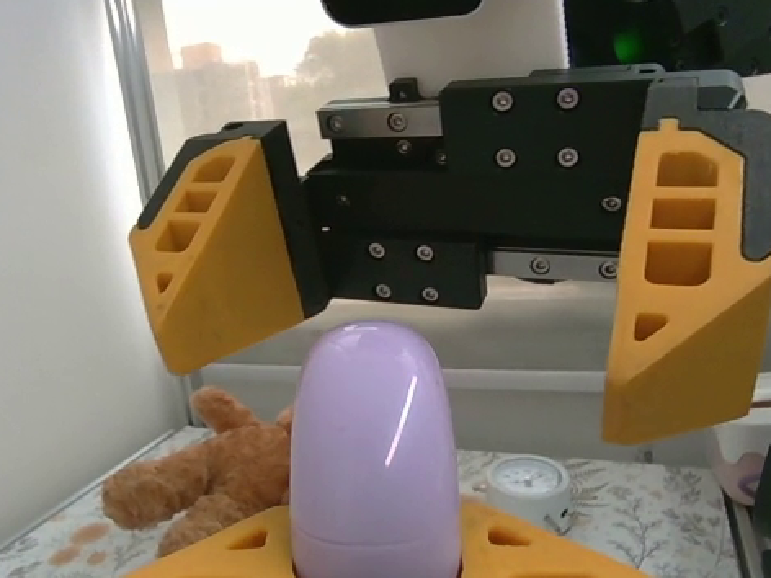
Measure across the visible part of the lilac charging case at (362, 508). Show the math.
Actual size ≈ 1.9 cm
Edges: (291, 508), (459, 508)
Size in the image = 459 - 291 = 168 px
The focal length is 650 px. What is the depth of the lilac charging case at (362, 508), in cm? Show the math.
Distance = focal length · actual size / size in the image = 650 · 1.9 / 168 = 7.4 cm
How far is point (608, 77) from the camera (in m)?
0.153
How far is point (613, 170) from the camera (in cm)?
16.1
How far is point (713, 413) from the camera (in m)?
0.113
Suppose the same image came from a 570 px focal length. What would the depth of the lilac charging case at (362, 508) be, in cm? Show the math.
Distance = focal length · actual size / size in the image = 570 · 1.9 / 168 = 6.4 cm
